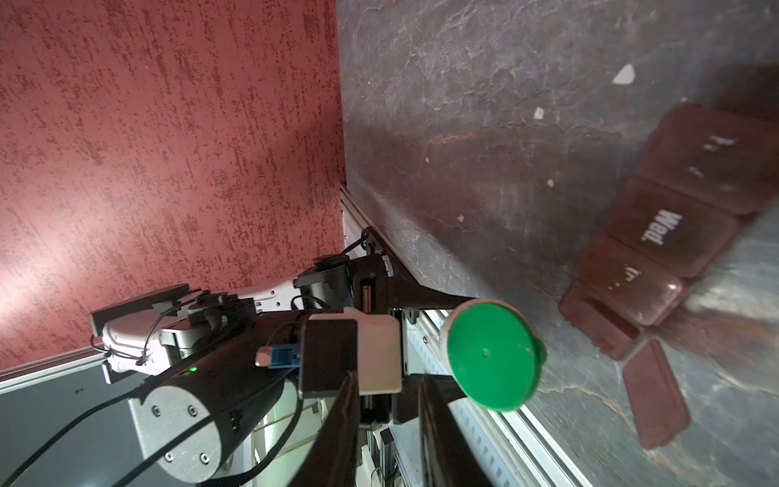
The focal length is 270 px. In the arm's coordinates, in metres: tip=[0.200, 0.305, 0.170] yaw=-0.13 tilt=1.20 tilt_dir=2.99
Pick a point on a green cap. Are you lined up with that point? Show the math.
Green cap: pixel (496, 354)
Where the gripper would land if it went straight down: (501, 347)
Gap right in the image ≈ -0.001 m
Gap up in the image ≈ -0.003 m
Image right, in the arm's axes = (cos(yaw), sin(yaw)) = (cos(-0.13), sin(-0.13)) = (0.992, -0.130)
Image up, in the arm's axes = (-sin(yaw), cos(yaw)) = (0.130, 0.992)
Move = gap right × image right + gap up × image up = -0.001 × (0.992, -0.130) + (-0.003) × (0.130, 0.992) = (-0.001, -0.003) m
New position = tip + move = (0.200, 0.305) + (-0.001, -0.003) = (0.199, 0.302) m
Length of the move = √((-0.001)² + (-0.003)²) = 0.003 m
Lined up (within 0.02 m)? 0.003 < 0.02, so yes
